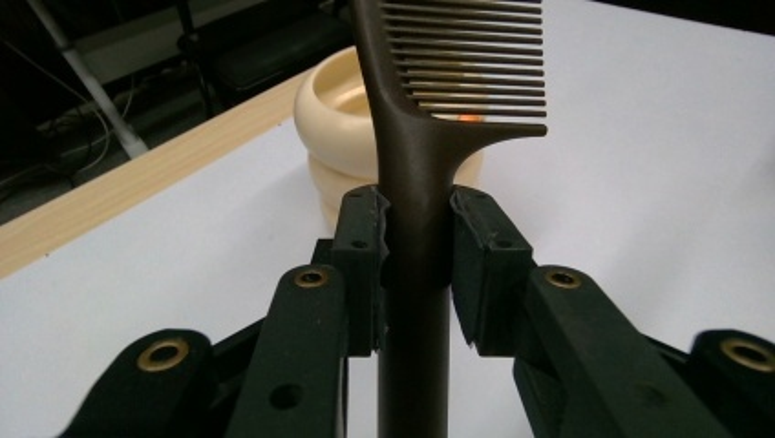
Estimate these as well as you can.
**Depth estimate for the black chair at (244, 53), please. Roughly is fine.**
1.00 meters

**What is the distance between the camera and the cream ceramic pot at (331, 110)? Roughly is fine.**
0.19 meters

